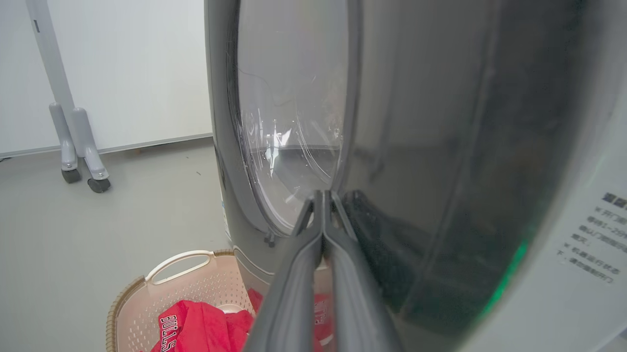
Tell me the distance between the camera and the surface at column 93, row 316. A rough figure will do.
Around 45 cm.

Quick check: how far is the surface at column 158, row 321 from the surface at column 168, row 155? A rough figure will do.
Around 91 cm.

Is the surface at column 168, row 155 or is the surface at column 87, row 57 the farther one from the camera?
The surface at column 168, row 155.

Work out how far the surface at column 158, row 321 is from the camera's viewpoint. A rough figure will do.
Around 38 cm.

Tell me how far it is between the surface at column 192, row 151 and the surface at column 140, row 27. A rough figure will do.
Around 52 cm.

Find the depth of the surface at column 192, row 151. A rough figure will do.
Around 116 cm.

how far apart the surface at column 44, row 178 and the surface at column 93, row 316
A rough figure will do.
Around 72 cm.

